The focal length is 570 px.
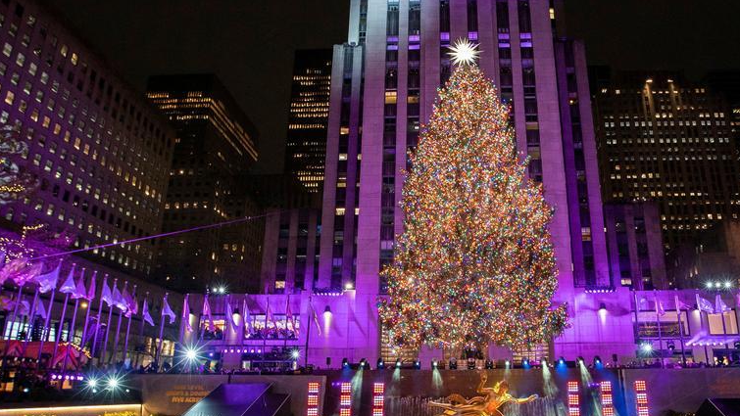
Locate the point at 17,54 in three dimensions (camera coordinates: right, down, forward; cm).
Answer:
(-4393, -1940, 7851)

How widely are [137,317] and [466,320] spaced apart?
6388 centimetres

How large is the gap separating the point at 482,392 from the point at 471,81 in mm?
19345

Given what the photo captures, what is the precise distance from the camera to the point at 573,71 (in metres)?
63.3

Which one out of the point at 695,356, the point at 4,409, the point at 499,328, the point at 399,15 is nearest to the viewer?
the point at 4,409

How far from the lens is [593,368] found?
28.6m

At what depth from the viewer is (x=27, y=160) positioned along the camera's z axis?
261 ft

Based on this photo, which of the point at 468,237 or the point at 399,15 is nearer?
the point at 468,237

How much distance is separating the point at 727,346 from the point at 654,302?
10.9 m

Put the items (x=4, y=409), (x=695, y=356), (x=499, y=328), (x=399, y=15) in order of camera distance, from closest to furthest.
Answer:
(x=4, y=409) < (x=499, y=328) < (x=695, y=356) < (x=399, y=15)

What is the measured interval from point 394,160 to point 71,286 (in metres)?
33.2

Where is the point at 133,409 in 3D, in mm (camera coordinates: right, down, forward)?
(-11687, 10187, 30205)

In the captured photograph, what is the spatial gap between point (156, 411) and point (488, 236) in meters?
19.8

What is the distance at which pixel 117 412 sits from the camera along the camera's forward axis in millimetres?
29086

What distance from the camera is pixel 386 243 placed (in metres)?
55.7

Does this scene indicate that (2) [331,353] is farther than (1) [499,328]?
Yes

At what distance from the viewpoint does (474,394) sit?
27.8 m

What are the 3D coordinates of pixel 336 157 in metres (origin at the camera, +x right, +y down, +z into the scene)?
(-3.73, -6.23, 70.75)

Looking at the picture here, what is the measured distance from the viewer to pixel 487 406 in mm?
26760

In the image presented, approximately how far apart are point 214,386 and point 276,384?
11.7 ft

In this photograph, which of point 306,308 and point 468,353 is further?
point 306,308

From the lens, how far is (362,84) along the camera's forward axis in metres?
71.2

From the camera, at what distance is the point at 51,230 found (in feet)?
266
